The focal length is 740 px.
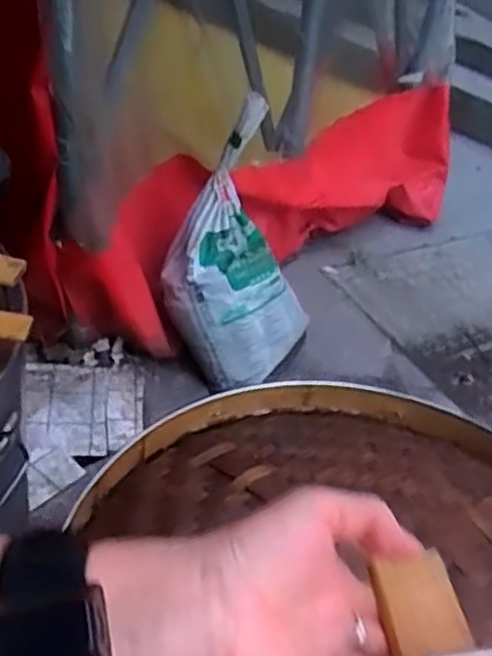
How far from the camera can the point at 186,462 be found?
2.128ft

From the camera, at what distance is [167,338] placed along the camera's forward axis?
74.56 inches

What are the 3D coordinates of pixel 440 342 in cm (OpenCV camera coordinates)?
(58.2, 4.6, 224.1)

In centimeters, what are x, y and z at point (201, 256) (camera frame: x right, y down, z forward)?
(-10.6, -17.0, 179.0)

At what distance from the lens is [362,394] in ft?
2.432

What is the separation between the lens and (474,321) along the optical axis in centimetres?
236.9

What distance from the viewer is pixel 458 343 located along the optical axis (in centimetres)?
226.2

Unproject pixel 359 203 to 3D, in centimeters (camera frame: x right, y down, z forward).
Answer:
(37.8, -41.3, 249.5)

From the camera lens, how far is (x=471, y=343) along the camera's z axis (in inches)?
89.20

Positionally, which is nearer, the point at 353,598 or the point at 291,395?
the point at 353,598

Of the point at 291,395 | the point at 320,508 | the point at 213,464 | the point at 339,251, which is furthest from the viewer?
the point at 339,251

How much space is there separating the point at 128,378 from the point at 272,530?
154.5 centimetres

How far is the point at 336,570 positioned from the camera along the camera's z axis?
1.175 ft

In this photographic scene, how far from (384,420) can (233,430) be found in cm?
15.8

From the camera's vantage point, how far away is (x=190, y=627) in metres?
0.294

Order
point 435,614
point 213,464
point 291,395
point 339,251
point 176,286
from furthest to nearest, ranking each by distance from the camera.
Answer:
point 339,251
point 176,286
point 291,395
point 213,464
point 435,614

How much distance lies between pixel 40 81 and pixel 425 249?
1471mm

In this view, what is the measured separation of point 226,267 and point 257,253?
0.091 m

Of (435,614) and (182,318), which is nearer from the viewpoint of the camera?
(435,614)

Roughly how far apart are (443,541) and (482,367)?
168.8 cm

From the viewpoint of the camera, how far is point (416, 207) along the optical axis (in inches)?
107.65

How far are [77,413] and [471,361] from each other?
1.168 meters
